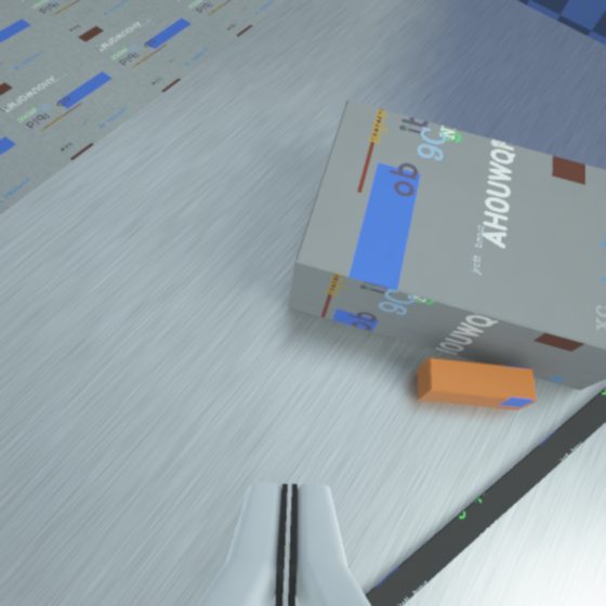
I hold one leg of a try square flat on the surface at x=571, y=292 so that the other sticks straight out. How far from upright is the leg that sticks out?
0°
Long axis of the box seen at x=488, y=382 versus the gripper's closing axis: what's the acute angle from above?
3°
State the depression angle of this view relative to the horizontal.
64°
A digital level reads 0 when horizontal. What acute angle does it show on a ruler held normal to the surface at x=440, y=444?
90°
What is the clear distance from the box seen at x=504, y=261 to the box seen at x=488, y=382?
0.004 m
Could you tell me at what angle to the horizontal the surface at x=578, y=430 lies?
0°
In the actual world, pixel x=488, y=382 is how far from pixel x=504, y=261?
0.059 m
